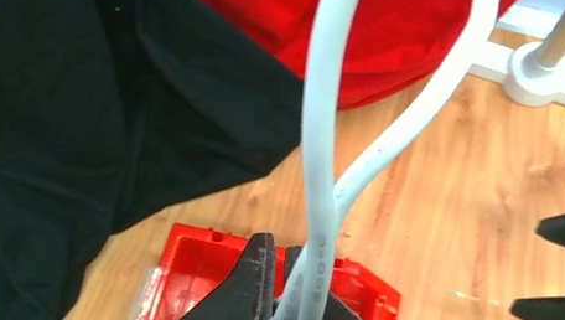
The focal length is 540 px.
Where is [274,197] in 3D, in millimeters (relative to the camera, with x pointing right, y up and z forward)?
(-7, -34, 484)

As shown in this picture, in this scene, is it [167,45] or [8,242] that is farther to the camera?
[167,45]

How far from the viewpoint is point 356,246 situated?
464mm

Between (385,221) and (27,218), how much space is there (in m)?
0.29

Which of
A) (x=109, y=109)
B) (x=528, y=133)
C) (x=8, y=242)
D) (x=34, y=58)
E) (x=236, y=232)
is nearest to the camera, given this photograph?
(x=34, y=58)

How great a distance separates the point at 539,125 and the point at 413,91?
4.91 inches

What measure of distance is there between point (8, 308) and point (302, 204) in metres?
0.25

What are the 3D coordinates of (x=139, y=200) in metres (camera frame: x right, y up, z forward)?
(-0.126, -0.036, 0.470)

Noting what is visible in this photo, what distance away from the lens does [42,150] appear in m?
0.40

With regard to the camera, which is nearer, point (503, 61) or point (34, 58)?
point (34, 58)

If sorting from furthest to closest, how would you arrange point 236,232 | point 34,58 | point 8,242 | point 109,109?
point 236,232, point 109,109, point 8,242, point 34,58

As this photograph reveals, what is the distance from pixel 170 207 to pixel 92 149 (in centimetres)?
9.2

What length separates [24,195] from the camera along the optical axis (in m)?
0.39

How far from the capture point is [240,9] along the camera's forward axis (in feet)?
1.40

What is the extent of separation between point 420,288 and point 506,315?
7.3cm

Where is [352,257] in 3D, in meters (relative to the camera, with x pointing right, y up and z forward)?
(0.060, -0.084, 0.459)

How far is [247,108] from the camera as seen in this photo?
17.85 inches

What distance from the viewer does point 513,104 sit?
0.53m

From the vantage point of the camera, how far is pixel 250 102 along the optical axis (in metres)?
0.45

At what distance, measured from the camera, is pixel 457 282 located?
0.45 meters

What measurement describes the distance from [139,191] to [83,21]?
0.525 feet

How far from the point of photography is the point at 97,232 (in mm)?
418

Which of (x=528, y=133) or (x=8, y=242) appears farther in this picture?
(x=528, y=133)
